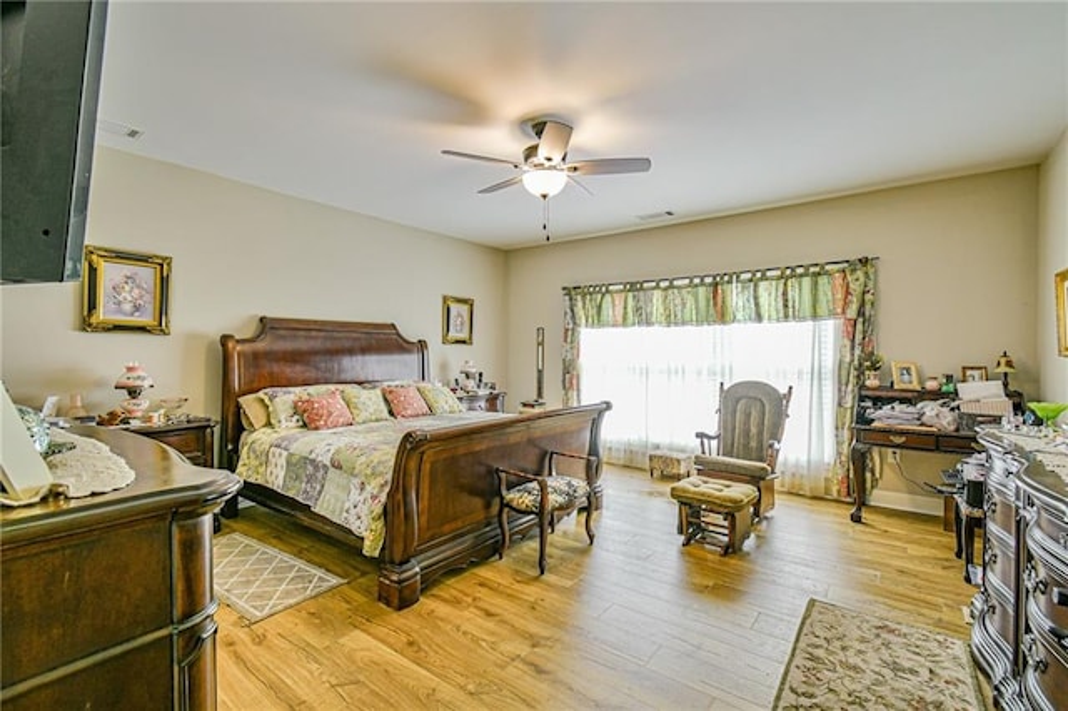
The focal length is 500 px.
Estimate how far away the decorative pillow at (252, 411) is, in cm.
408.6
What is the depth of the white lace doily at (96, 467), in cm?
101.4
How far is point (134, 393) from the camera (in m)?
3.500
